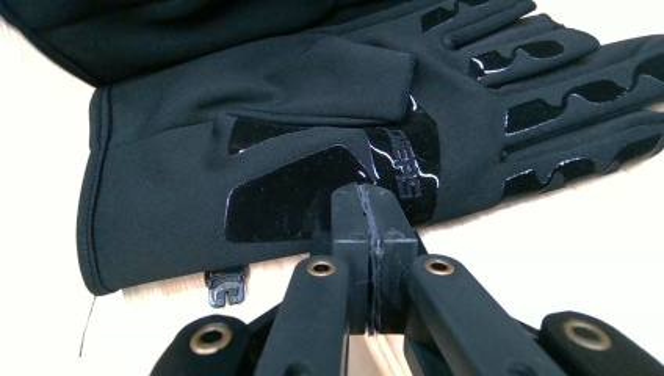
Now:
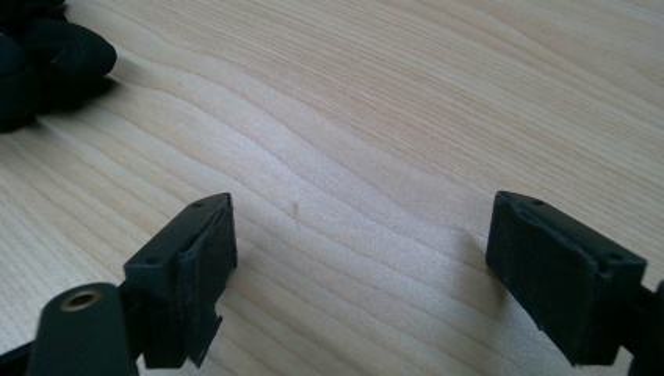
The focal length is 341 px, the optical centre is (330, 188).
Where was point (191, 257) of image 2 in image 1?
on the gripper
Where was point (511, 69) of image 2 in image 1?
out of view
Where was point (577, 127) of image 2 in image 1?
out of view
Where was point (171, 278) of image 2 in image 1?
on the gripper
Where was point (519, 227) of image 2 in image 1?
on the gripper
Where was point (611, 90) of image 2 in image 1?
out of view
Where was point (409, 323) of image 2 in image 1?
out of view
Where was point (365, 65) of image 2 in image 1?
out of view
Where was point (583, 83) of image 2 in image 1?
out of view
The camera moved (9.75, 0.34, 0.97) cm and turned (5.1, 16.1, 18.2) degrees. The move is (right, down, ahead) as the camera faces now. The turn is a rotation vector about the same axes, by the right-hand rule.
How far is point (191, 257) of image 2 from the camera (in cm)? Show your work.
Match in image 1: it moves with the camera, so can't triangulate
Depth by eye ≈ 6.6 cm
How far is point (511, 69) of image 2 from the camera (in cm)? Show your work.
Match in image 1: out of view, so can't triangulate
Depth by eye ≈ 14.8 cm
